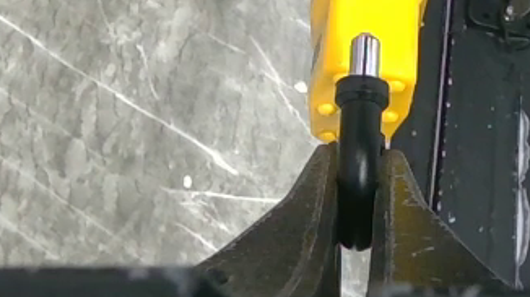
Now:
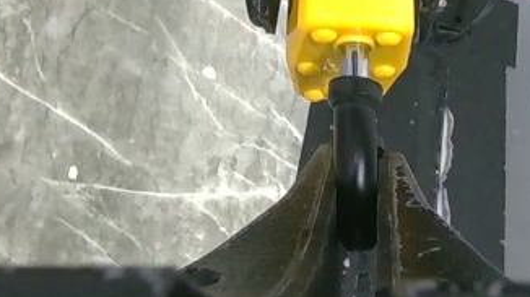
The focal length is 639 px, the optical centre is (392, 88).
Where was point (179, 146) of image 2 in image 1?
[278, 156]
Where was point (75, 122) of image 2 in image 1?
[187, 136]
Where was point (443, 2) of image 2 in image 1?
[511, 11]
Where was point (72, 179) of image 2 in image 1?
[187, 187]
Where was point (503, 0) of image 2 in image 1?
out of view
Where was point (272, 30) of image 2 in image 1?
moved
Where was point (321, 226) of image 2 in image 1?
on the gripper
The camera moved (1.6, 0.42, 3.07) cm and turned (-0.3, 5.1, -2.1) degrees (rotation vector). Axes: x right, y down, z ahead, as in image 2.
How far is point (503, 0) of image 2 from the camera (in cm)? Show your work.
Same point in image 1: out of view, so can't triangulate
Depth ≈ 55.5 cm
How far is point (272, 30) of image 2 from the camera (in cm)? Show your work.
Same point in image 1: it moved, so can't triangulate
Depth ≈ 14.8 cm
